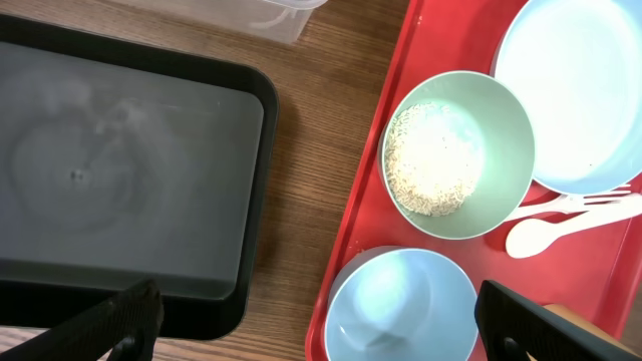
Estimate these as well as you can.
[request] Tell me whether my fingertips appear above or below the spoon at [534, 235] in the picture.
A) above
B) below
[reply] B) below
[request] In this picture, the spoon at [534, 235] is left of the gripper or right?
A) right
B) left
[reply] A) right
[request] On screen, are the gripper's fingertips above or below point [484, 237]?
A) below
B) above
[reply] A) below
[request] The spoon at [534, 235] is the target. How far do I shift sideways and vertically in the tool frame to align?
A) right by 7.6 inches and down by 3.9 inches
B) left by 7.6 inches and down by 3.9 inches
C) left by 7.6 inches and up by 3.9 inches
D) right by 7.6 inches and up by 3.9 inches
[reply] A) right by 7.6 inches and down by 3.9 inches
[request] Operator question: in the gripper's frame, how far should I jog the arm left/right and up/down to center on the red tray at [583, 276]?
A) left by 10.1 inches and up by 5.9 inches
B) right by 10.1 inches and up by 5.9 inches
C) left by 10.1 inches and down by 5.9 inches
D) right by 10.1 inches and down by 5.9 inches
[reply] D) right by 10.1 inches and down by 5.9 inches
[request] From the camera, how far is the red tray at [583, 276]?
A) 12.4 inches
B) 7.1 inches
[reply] A) 12.4 inches
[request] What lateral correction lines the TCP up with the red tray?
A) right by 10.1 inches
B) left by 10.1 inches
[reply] A) right by 10.1 inches
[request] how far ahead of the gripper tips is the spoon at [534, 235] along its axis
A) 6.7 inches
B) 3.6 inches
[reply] A) 6.7 inches
